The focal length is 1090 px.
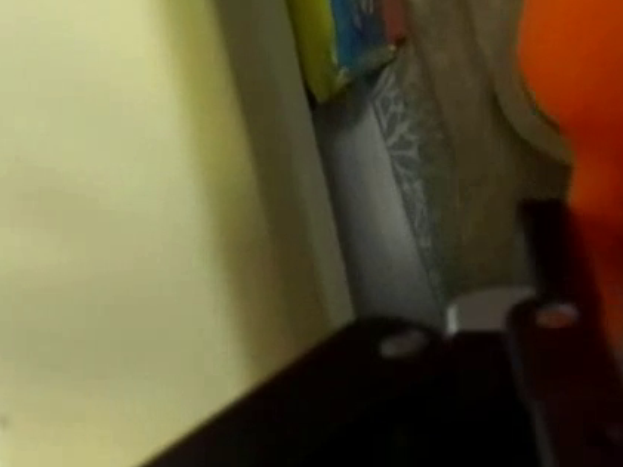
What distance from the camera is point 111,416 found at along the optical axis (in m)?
0.173

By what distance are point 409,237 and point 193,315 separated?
0.210 meters

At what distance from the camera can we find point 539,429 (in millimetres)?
99

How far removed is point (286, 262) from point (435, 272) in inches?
7.94

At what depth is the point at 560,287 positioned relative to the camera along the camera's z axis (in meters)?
0.136

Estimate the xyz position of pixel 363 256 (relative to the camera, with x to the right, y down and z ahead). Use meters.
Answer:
(0.018, 0.008, 0.375)

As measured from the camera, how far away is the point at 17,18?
160 mm

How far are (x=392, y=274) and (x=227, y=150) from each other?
0.217 m

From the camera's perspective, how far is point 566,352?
120 millimetres

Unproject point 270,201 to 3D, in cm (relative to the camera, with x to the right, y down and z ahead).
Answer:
(-0.6, -0.5, 17.0)

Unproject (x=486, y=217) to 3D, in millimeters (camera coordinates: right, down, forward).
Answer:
(58, -5, 359)

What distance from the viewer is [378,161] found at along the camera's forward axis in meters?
0.365

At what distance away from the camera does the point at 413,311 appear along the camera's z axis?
1.232ft

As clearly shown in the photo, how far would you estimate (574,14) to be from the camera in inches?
5.67

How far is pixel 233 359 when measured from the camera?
0.167 meters

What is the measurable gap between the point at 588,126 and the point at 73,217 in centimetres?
7.7

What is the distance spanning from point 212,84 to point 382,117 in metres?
0.206
